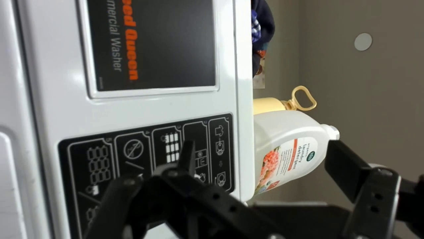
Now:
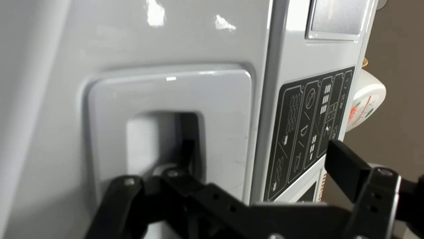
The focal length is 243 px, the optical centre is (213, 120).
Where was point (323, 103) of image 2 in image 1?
[169, 151]
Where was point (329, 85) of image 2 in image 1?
[174, 135]
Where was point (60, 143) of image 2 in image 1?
out of view
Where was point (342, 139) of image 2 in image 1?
[248, 186]
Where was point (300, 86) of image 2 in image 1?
[103, 139]
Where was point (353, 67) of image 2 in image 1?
[228, 115]
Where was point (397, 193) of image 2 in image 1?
on the gripper
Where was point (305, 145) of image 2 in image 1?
hidden
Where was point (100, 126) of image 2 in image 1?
out of view
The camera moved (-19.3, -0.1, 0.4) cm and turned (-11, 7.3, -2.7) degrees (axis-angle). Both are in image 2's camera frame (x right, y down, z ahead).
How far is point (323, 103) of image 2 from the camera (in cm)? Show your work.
Match in image 1: (169, 151)
Lens distortion: small
Without the rotation = (169, 151) rotated by (11, -7.3, 2.7) degrees = (136, 101)
Parallax in x = 136 - 323 = -187 px
Pixels from centre = 136 - 213 = -77 px
Depth = (focal length * move right - pixels from centre * move ahead) / parallax = (243 * (-19.3) - (-77) * 0.4) / (-187) = (-4689.9 - (-30.8)) / (-187) = -4659.1 / (-187) = 24.9 cm
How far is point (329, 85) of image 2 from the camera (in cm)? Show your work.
Match in image 1: (174, 135)
Lens distortion: small
Without the rotation = (174, 135) rotated by (11, -7.3, 2.7) degrees = (141, 85)
Parallax in x = 141 - 329 = -188 px
Pixels from centre = 141 - 213 = -72 px
Depth = (focal length * move right - pixels from centre * move ahead) / parallax = (243 * (-19.3) - (-72) * 0.4) / (-188) = (-4689.9 - (-28.8)) / (-188) = -4661.1 / (-188) = 24.8 cm
